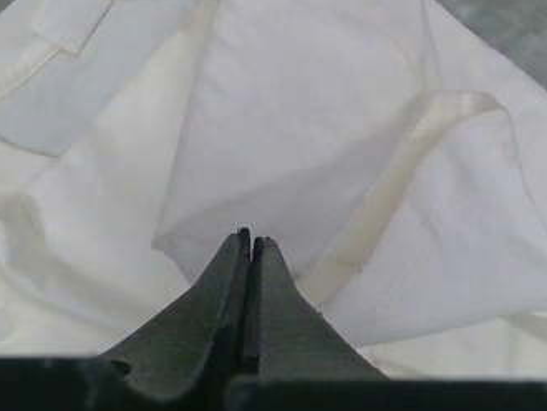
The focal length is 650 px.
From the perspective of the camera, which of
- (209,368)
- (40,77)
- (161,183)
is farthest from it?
(161,183)

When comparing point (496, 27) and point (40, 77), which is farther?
point (496, 27)

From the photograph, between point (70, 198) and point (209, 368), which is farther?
point (70, 198)

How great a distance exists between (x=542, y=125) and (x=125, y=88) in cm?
21.6

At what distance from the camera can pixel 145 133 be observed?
31.3 cm

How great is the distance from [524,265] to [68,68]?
0.235 meters

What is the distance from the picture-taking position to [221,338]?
0.288ft

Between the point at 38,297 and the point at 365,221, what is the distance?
0.516 ft

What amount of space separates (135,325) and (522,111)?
0.229 meters

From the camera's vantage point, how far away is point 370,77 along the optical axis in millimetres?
295

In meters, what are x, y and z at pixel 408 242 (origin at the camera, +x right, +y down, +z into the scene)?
(0.063, 0.017, 0.304)

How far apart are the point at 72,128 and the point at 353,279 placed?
15.0 centimetres

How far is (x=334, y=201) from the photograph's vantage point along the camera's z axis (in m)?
0.303

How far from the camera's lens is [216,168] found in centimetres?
29.7

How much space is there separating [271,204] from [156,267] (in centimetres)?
7.0

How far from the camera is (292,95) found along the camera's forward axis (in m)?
0.293

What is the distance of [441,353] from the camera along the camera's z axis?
1.196 feet

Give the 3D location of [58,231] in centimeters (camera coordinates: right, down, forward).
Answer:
(-10.3, 1.2, 31.4)

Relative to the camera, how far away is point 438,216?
30.2 cm

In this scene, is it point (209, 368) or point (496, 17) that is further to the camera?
point (496, 17)

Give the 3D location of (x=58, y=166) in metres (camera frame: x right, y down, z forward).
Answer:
(-0.102, -0.019, 0.308)

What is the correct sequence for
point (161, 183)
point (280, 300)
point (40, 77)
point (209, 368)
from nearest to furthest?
point (209, 368)
point (280, 300)
point (40, 77)
point (161, 183)

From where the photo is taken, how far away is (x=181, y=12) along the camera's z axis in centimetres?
30.5
